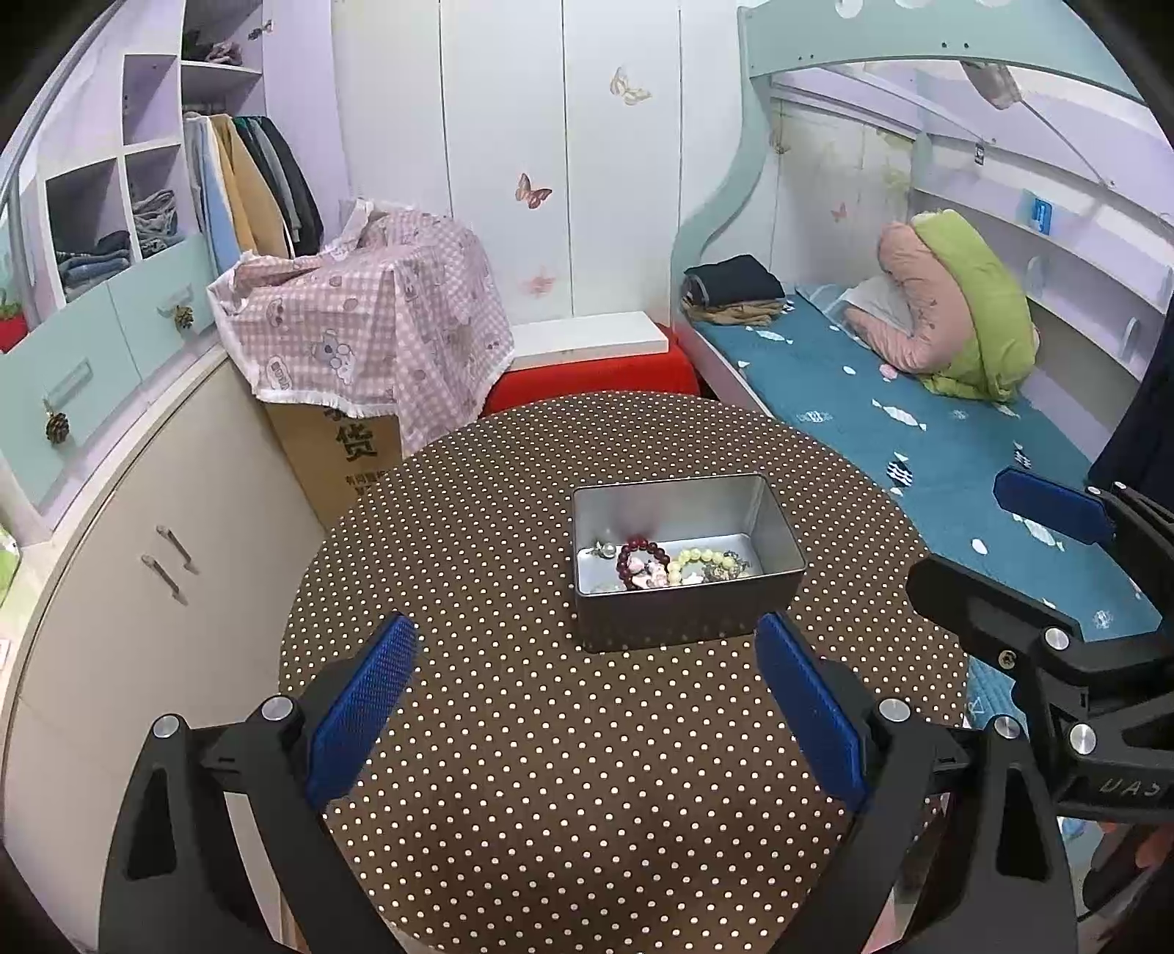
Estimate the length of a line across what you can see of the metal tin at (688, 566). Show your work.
Actual size ≈ 11.6 cm
Endpoints: (682, 479), (694, 641)
Size in pixels = sqrt((694 - 682)^2 + (641 - 479)^2) = 162 px
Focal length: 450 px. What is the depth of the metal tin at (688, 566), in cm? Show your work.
Distance from the camera = focal length * actual size / size in pixels = 450 * 11.6 / 162 = 32.2 cm
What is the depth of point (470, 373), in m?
1.233
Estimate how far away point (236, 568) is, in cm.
73.9
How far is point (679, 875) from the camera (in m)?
0.180
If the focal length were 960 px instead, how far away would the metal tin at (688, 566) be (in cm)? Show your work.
Distance from the camera = focal length * actual size / size in pixels = 960 * 11.6 / 162 = 68.7 cm
